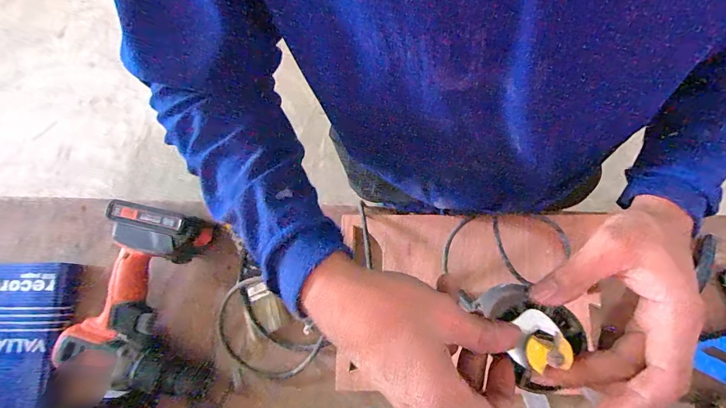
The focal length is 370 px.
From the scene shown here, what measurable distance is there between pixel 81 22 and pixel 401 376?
238.4 centimetres

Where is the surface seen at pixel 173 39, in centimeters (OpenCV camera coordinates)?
(-11.3, -10.0, 23.4)

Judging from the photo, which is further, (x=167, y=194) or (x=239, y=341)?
(x=167, y=194)

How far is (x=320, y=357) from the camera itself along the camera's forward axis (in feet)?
1.526

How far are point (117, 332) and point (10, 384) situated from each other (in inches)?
5.59

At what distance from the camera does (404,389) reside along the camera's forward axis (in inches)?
7.87

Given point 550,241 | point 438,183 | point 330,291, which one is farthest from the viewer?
point 550,241

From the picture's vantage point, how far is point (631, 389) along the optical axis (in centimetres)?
18.7

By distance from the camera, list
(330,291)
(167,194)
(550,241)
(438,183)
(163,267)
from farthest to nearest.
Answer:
(167,194) > (163,267) > (550,241) > (438,183) > (330,291)

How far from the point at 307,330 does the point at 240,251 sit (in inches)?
5.64

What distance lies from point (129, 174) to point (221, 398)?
1302 mm

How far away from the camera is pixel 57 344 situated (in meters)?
0.473

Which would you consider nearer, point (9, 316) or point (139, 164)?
point (9, 316)

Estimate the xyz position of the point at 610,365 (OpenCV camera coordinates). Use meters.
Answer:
(0.151, 0.098, 0.208)

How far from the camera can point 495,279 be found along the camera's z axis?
45.9 centimetres

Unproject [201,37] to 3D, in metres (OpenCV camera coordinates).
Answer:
(-0.097, -0.101, 0.234)

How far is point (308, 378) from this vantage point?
46.5 cm

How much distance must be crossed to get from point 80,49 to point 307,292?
2.143 metres

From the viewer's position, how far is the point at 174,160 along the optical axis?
155.4 centimetres

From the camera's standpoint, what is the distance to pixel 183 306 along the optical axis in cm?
50.1

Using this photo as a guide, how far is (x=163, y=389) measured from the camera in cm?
46.2

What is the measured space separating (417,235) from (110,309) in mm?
392

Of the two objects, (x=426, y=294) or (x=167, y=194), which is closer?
(x=426, y=294)
